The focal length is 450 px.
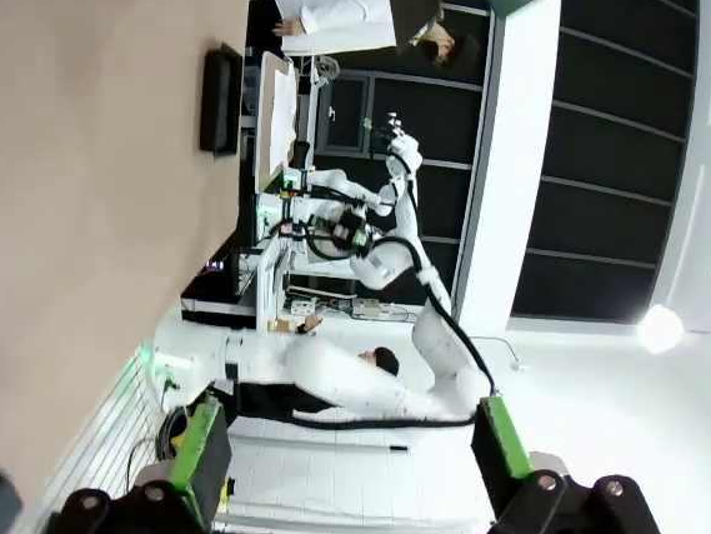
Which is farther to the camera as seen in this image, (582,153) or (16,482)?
(582,153)

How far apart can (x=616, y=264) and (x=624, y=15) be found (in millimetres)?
3064

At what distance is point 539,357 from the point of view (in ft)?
15.61

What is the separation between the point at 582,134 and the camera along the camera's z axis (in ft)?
14.69

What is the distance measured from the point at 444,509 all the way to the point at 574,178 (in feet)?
12.80

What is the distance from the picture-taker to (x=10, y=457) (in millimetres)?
239

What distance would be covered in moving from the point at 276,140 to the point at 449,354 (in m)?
1.51

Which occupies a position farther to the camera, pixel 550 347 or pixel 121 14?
pixel 550 347

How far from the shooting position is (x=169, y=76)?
1.667 feet

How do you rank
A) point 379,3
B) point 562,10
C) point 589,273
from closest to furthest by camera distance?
point 379,3
point 562,10
point 589,273

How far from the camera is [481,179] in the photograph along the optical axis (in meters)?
4.55

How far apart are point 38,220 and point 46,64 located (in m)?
0.12

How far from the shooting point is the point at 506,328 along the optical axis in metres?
5.22

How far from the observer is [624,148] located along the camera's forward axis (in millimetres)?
4526

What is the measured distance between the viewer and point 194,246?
27.54 inches

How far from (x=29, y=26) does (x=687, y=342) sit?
6.00 meters

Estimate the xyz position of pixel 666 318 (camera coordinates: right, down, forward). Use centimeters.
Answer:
(211.6, 32.9, 255.9)

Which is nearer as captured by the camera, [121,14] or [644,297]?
[121,14]

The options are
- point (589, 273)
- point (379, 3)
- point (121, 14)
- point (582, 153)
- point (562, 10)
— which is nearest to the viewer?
point (121, 14)

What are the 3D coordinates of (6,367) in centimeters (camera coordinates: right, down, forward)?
(-24.7, 6.8, 24.7)

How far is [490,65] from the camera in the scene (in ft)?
14.02

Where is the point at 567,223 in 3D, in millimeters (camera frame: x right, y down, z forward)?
(2477, -525, 4884)

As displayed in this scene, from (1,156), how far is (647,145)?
5848 millimetres
